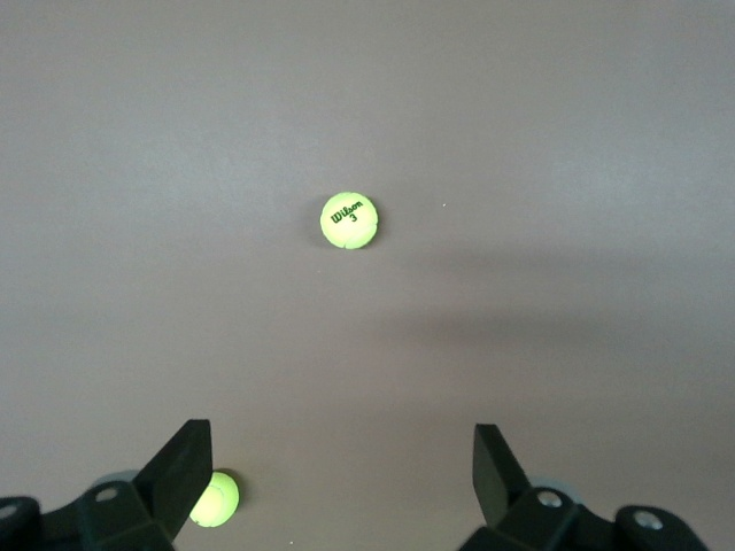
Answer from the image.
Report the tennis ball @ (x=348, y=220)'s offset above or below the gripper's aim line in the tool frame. 100 mm up
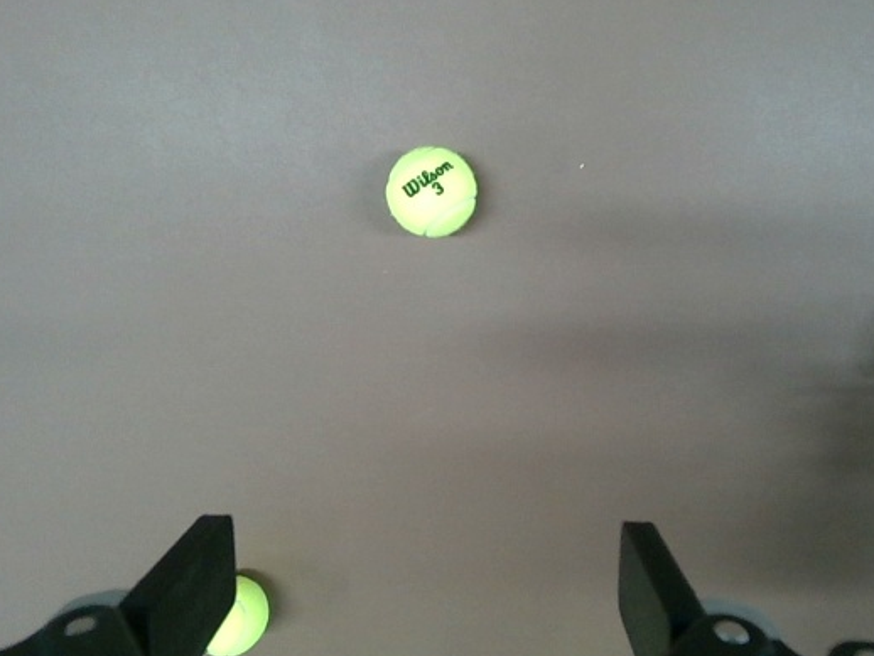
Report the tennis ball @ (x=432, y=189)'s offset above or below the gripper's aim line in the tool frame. 122 mm up
